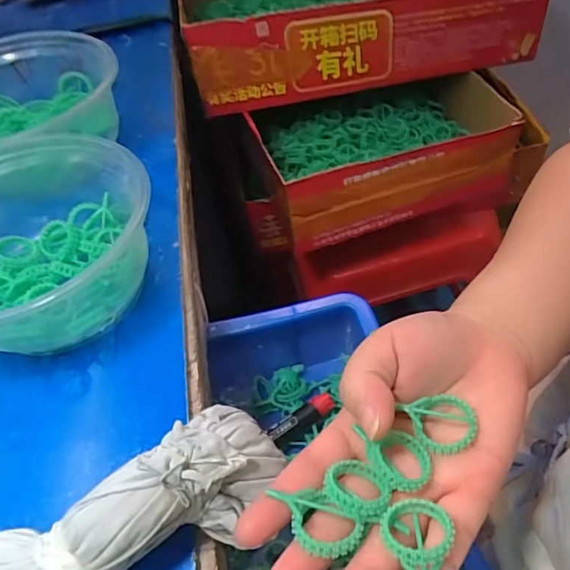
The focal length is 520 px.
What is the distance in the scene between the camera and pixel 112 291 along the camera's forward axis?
290 mm

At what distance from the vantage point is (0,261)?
1.036 ft

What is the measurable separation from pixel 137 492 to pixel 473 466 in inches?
5.18

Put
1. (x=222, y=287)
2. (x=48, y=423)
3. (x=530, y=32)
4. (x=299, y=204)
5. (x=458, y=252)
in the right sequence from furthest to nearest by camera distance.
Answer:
(x=222, y=287), (x=458, y=252), (x=530, y=32), (x=299, y=204), (x=48, y=423)

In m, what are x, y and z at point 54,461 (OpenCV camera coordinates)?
(-0.108, 0.085, 0.259)

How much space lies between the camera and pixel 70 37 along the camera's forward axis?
407 mm

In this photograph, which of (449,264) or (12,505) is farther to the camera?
(449,264)

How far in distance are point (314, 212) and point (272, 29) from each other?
19.0cm

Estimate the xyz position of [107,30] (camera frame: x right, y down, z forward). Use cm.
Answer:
(-16.3, -23.9, 53.9)

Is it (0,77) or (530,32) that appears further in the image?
(530,32)

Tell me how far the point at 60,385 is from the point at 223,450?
0.116 meters

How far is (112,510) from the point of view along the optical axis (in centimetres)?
19.5

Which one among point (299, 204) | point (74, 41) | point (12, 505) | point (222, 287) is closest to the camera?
point (12, 505)

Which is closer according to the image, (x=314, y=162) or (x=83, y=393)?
(x=83, y=393)

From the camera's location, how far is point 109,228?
12.92 inches

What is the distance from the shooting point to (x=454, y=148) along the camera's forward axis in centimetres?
53.0

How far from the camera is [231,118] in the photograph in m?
0.608

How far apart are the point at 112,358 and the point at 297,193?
0.900ft

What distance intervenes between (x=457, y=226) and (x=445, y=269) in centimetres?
6.2

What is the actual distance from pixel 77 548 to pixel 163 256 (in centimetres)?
18.2

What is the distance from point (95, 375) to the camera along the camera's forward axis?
292mm

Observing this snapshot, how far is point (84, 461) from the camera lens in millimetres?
258

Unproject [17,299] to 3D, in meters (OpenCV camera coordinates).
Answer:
(-0.141, 0.009, 0.302)
